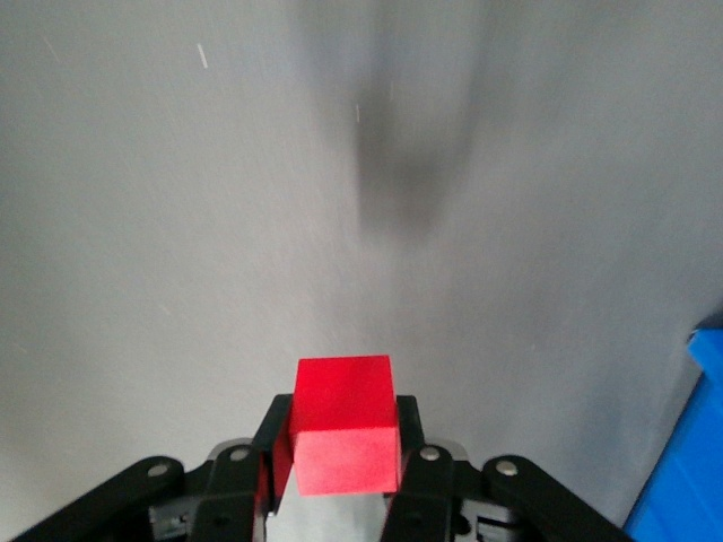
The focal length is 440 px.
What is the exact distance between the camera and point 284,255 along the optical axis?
0.789 feet

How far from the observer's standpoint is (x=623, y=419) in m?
0.318

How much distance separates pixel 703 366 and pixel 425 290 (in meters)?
0.183

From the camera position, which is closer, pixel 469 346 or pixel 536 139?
pixel 536 139

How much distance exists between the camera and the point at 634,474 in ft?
1.170

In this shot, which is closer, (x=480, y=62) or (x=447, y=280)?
(x=480, y=62)

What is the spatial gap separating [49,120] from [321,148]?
126mm

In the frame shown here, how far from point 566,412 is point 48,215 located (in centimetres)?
34.8

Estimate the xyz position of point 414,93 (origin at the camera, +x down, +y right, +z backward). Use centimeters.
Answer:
(-8.1, 2.2, -19.5)

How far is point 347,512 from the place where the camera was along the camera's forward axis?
0.382 metres

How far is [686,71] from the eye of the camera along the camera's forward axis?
192 mm

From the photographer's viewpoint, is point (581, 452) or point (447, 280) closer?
point (447, 280)

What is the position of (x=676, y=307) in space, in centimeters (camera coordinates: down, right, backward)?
(2.1, 18.9, -26.3)

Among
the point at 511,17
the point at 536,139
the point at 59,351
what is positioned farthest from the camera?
the point at 59,351

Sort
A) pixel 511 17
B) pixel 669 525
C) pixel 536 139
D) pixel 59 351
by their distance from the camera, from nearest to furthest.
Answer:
pixel 511 17 < pixel 536 139 < pixel 59 351 < pixel 669 525

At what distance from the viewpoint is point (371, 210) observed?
226 millimetres

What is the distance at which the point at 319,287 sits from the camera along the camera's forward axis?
25.2cm

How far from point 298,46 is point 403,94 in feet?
0.162

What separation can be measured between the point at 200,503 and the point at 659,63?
9.33 inches

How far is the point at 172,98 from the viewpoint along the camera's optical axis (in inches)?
7.69

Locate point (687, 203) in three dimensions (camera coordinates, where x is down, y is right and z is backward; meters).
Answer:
(-0.036, 0.168, -0.226)

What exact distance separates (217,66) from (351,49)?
59 millimetres

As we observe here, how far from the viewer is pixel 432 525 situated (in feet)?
0.273
